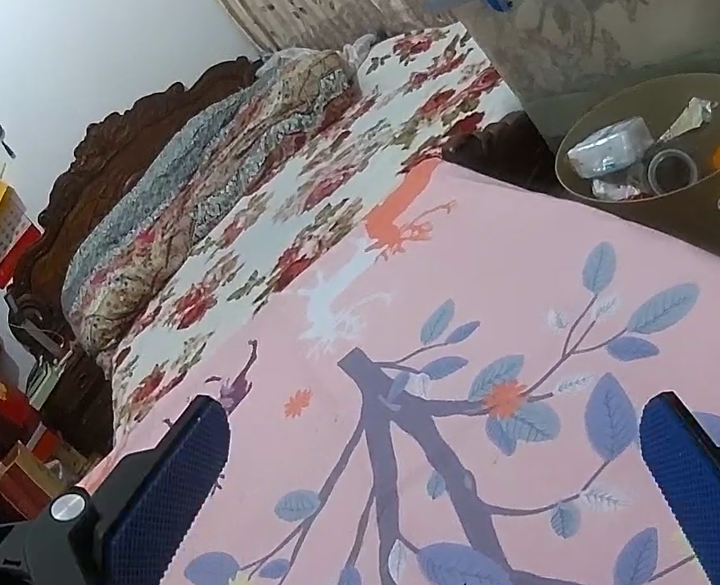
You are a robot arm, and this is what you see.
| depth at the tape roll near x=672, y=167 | 0.343 metres. |
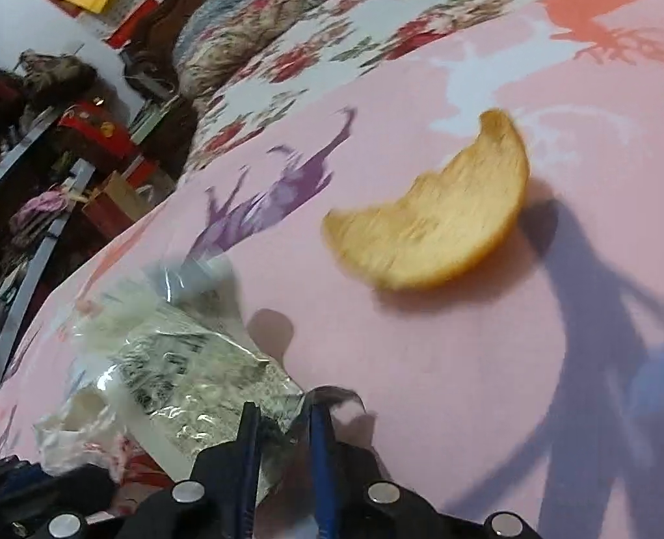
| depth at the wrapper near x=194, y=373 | 0.126 metres. |
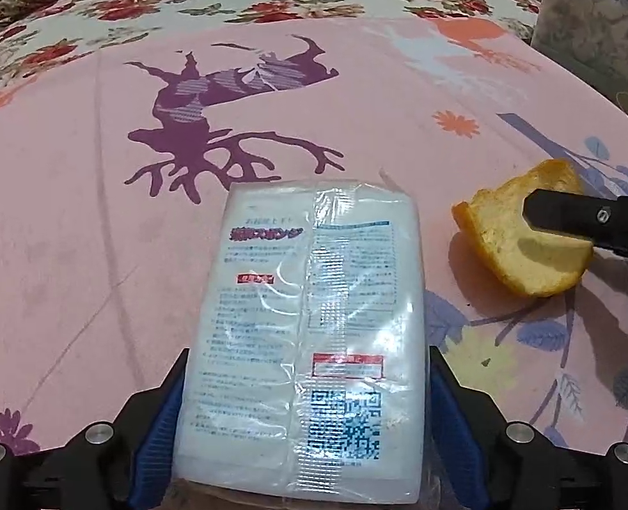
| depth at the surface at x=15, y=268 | 0.144 metres. |
